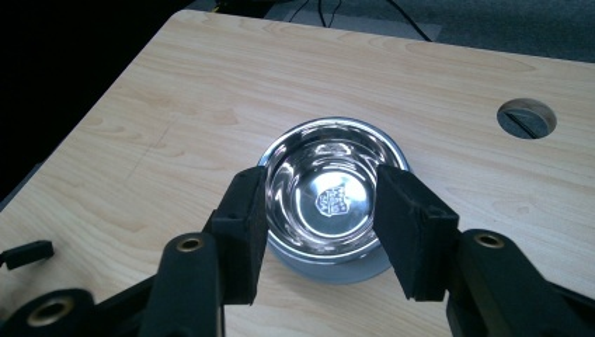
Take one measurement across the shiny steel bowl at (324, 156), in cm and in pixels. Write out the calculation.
Actual size ≈ 14.9 cm
Edges: (312, 278), (342, 118)
Size in the image = sqrt((342 - 312)^2 + (278 - 118)^2) = 163 px
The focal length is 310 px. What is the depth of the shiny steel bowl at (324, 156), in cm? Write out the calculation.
Distance = focal length * actual size / size in the image = 310 * 14.9 / 163 = 28.3 cm
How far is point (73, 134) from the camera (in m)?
0.447
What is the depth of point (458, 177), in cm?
28.9
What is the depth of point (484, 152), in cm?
29.4
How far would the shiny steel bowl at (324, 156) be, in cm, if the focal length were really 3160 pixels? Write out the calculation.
Distance = focal length * actual size / size in the image = 3160 * 14.9 / 163 = 288.9 cm
